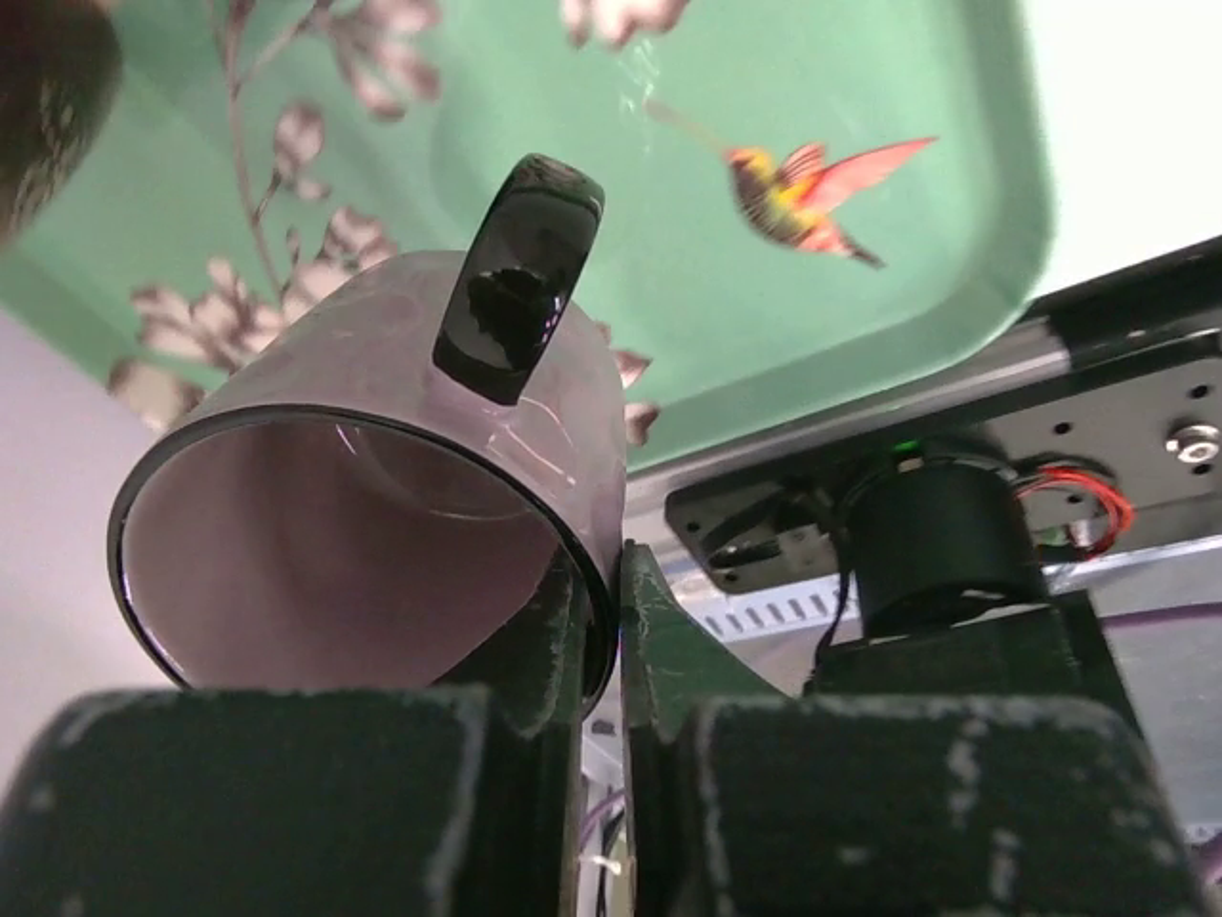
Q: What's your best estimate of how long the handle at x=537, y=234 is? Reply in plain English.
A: Estimated 4 cm.
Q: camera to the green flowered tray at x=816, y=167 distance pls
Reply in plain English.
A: Close to 20 cm.
